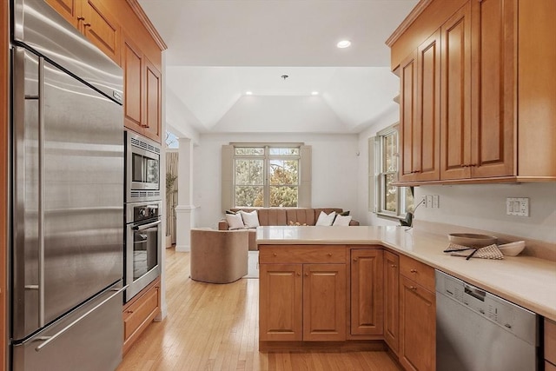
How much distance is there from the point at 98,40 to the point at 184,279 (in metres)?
3.34

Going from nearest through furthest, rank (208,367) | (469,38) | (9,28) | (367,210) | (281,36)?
(9,28) → (469,38) → (208,367) → (281,36) → (367,210)

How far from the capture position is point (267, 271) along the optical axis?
2375mm

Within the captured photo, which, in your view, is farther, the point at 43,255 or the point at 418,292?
the point at 418,292

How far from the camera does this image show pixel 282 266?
2.37m

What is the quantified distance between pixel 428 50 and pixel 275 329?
7.50ft

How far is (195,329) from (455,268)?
2.23 metres

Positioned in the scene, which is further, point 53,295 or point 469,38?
point 469,38

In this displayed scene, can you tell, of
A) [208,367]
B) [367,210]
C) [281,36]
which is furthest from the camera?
[367,210]

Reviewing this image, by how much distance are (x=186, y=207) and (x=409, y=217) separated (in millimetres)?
4314

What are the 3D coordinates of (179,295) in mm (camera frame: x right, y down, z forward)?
(-1156, 1294, 3703)

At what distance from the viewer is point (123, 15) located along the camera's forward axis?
2178 millimetres

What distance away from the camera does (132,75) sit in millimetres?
2326

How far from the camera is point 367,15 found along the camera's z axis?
2.43 m

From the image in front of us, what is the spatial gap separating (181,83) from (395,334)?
401 centimetres

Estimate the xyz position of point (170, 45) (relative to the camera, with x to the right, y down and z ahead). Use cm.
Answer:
(-100, -131, 296)

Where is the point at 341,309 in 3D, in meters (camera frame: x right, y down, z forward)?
(0.48, 0.93, 2.38)

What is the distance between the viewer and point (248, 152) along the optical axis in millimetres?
7477

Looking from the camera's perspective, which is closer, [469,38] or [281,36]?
[469,38]

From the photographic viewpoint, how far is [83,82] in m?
1.41

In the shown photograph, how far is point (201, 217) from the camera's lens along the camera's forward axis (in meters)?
7.34

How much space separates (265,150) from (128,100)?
5255 millimetres

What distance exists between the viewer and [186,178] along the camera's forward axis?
20.9 ft
